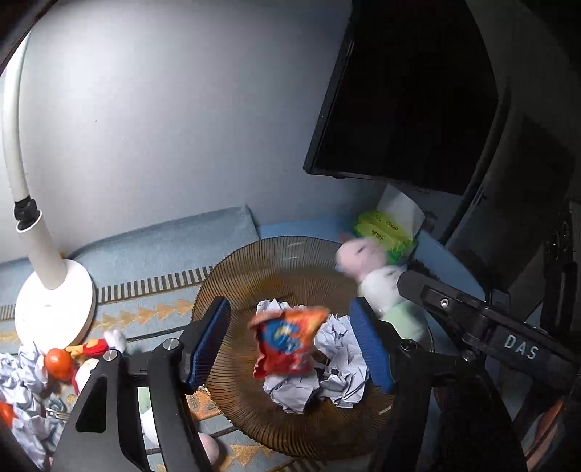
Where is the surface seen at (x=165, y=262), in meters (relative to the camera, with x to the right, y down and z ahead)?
(-0.183, 0.029, 0.296)

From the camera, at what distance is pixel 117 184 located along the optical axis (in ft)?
0.770

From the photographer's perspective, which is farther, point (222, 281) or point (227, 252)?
point (227, 252)

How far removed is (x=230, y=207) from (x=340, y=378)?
30.7 centimetres

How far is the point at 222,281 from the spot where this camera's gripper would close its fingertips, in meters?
0.125

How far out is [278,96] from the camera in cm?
28.1

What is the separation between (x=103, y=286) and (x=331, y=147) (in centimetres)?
36.1

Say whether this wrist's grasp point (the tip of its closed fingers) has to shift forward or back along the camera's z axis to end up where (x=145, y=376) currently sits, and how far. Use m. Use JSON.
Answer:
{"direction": "back", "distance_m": 0.072}

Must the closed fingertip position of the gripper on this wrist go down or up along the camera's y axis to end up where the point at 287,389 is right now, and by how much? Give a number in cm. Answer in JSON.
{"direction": "down", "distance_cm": 9.9}

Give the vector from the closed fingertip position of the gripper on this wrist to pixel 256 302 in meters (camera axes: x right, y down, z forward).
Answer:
(-0.039, 0.041, 0.144)

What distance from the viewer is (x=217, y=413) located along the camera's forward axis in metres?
0.167

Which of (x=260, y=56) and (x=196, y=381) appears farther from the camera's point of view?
(x=260, y=56)

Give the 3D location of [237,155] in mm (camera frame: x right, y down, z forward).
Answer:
(-76, -132, 316)

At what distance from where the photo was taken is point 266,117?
297 millimetres

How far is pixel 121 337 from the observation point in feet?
0.517

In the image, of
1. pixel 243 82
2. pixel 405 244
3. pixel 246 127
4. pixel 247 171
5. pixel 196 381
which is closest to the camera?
pixel 196 381

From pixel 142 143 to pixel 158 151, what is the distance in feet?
0.088

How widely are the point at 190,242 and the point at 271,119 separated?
0.753 feet

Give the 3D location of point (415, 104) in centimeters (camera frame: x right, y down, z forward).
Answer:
(20.9, -22.6, 26.8)

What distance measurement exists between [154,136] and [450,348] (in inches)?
22.89

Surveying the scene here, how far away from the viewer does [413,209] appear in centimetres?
42.6

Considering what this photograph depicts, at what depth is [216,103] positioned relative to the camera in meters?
0.245

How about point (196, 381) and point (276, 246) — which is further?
point (276, 246)

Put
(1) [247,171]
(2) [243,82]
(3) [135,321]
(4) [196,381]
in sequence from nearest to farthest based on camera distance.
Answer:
(4) [196,381]
(3) [135,321]
(2) [243,82]
(1) [247,171]

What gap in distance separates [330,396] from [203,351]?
169 mm

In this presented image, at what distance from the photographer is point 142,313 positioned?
22.5 cm

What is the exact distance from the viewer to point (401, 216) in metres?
0.452
